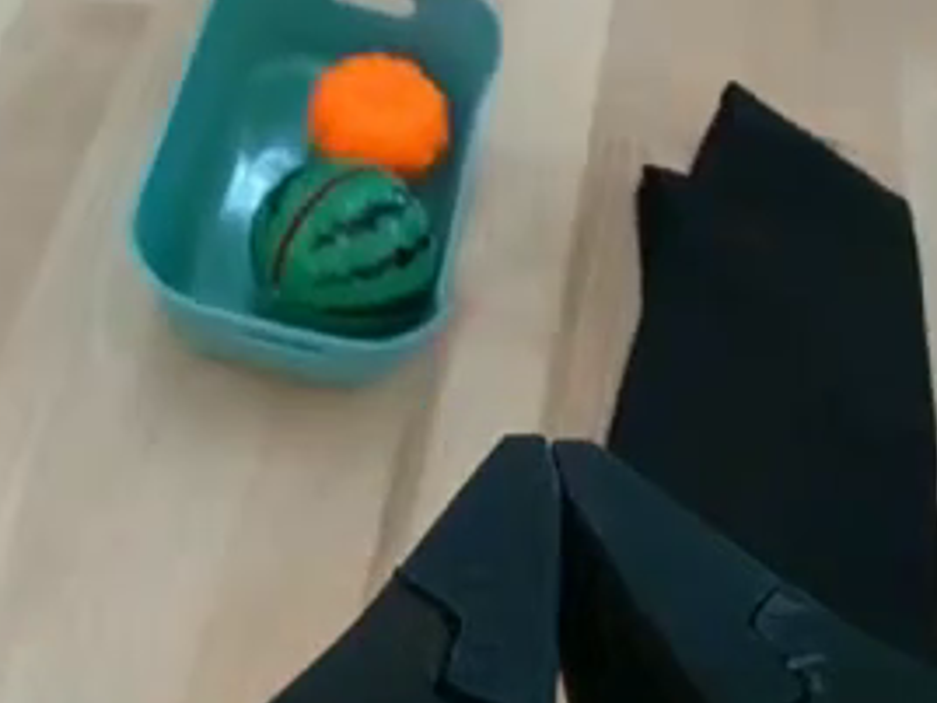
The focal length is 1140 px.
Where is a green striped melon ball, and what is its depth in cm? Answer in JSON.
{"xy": [344, 225], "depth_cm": 36.7}
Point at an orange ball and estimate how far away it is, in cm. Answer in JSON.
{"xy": [382, 103], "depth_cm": 41.5}
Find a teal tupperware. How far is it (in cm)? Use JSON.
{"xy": [319, 5], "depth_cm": 43.9}
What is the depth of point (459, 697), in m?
0.061
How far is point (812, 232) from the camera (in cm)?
44.4
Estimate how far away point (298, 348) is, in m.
0.365
